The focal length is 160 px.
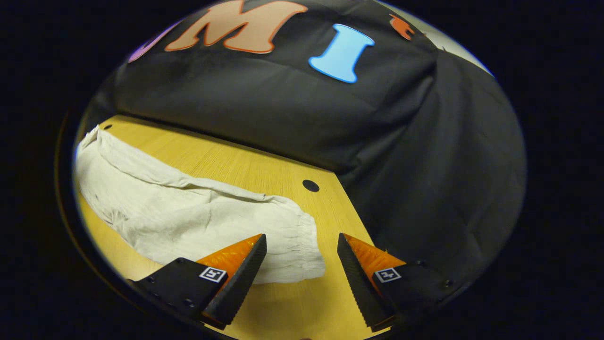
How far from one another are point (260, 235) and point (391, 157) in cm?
67.7

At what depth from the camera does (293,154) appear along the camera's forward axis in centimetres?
52.9

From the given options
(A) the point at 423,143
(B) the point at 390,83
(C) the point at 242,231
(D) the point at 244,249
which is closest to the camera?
(D) the point at 244,249

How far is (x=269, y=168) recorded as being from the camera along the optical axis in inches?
17.43

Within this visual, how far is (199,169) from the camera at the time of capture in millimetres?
292

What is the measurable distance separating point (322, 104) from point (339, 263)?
46.0 cm

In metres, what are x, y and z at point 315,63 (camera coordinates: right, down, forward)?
(0.036, -0.348, 0.310)

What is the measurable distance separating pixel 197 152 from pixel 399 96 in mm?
727

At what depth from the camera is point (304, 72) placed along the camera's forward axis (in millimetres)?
322

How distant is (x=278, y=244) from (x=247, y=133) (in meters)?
0.372

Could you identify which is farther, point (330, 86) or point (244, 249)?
point (330, 86)

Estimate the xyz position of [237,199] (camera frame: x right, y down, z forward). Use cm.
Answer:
(-11.4, 5.1, 24.6)

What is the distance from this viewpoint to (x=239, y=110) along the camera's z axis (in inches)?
14.53

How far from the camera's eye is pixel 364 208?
2.174ft

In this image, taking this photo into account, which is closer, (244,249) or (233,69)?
(244,249)

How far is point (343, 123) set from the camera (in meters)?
0.467

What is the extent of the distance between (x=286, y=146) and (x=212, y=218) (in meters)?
0.367

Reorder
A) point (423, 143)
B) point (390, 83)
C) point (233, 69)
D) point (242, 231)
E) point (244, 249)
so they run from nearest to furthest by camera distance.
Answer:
point (244, 249) → point (242, 231) → point (233, 69) → point (390, 83) → point (423, 143)

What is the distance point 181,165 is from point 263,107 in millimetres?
279

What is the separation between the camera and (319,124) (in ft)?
1.494

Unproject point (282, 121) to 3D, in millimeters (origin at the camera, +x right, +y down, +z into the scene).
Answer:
(-60, -176, 424)

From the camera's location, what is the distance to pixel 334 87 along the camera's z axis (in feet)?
1.200

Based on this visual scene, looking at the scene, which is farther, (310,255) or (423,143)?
(423,143)
